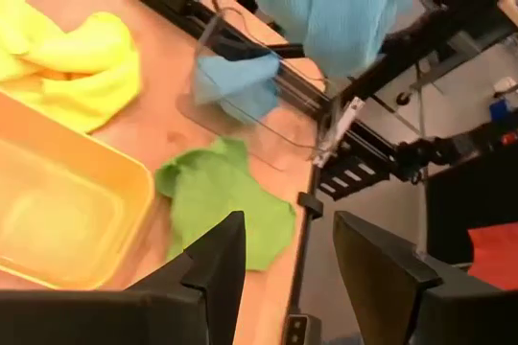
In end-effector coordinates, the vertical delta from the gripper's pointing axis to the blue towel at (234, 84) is 2.5 cm up.
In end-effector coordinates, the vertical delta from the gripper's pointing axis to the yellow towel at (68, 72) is 4.5 cm up.
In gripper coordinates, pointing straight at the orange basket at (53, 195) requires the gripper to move down.
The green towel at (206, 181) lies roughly 34.1 cm from the fingertips.
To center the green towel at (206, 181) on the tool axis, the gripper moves 8.9 cm left and 10.2 cm down.
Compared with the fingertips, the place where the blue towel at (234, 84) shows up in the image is higher.
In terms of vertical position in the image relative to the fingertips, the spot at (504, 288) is further down.
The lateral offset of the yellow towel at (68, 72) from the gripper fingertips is 25.4 cm left.
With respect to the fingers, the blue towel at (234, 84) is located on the left.
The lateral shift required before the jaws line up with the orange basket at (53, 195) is 24.9 cm left.
